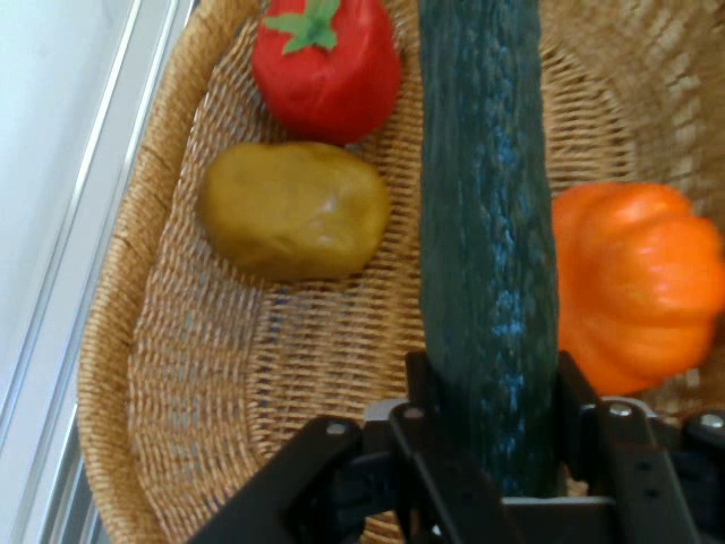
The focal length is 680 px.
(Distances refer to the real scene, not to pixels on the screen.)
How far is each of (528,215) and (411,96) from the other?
21.9 cm

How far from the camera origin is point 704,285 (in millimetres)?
235

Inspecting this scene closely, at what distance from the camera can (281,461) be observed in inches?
4.79

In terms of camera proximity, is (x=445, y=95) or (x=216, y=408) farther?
(x=216, y=408)

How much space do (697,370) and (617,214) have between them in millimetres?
70

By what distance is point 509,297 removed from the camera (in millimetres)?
151

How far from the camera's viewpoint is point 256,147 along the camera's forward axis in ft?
1.027

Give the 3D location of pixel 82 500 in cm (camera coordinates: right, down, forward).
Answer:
(-14.4, 11.8, 35.5)

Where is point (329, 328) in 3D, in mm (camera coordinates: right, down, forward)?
(-17, 28, 332)

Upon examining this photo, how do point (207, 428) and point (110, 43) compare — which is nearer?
point (207, 428)

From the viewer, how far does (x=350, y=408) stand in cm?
31.6

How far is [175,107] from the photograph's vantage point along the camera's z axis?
320 mm

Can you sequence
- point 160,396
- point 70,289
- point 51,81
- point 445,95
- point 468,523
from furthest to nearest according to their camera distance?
point 51,81 > point 70,289 > point 160,396 > point 445,95 > point 468,523

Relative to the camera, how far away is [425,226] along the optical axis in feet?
0.548

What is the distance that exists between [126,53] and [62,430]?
0.246 metres

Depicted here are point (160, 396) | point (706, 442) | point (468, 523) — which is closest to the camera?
point (468, 523)

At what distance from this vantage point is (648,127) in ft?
1.069

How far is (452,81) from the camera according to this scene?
15.9cm

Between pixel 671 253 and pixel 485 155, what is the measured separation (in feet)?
0.378

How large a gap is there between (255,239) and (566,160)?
6.13 inches

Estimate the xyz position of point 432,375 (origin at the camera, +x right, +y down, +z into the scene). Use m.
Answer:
(0.016, 0.025, 0.163)

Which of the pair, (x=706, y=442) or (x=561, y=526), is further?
(x=706, y=442)
